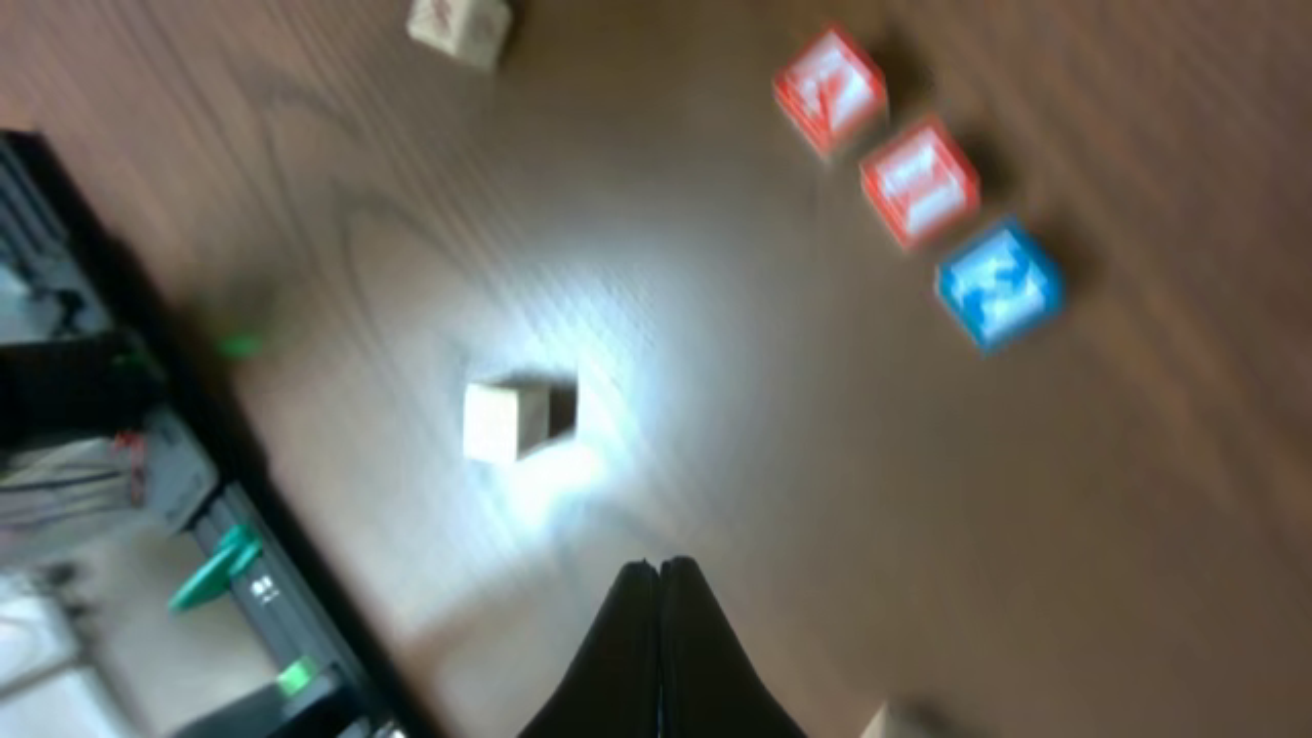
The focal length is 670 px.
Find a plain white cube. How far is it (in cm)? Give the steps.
Pixel: (507, 408)
Opposite edges: (464, 423), (548, 423)
Span in the image = 548 − 464 = 84 px
Physical span ≈ 3.9 cm
Depth = focal length × physical span / span in the image = 670 × 3.9 / 84 = 31.1 cm
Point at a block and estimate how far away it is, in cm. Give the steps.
Pixel: (917, 175)
Opposite edges: (892, 142), (950, 227)
Span in the image = √((950 − 892)² + (227 − 142)²) = 103 px
Physical span ≈ 3.6 cm
Depth = focal length × physical span / span in the image = 670 × 3.6 / 103 = 23.4 cm
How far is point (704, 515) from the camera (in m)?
0.309
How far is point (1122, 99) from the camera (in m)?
0.232
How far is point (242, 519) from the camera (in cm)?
40.3
